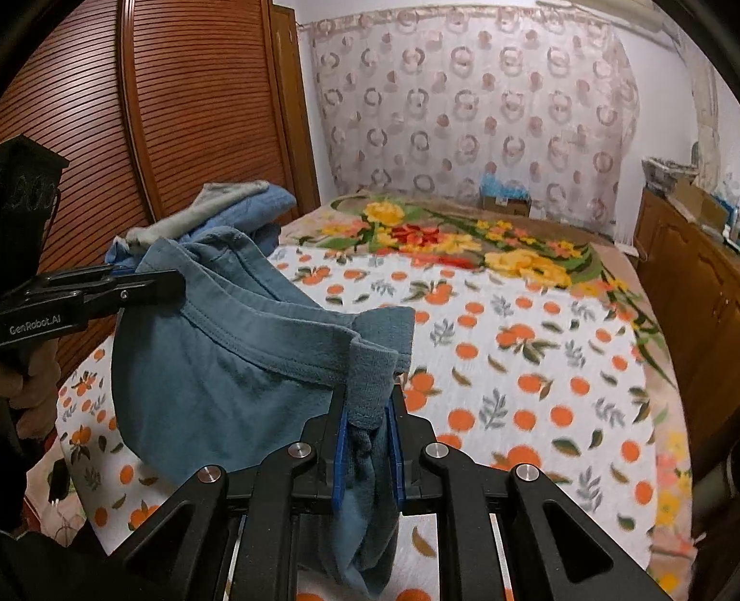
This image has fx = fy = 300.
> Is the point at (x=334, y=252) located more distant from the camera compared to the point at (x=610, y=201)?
No.
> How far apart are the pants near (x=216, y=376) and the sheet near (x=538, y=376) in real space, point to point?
My estimate is 25.7 cm.
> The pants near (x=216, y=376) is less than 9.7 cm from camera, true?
No.
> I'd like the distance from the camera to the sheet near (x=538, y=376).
Close to 24.0 cm.
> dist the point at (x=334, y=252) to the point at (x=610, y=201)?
Straight line: 201.2 cm.
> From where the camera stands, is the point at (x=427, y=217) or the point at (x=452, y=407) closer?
The point at (x=452, y=407).
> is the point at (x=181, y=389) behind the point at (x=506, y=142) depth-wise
No.
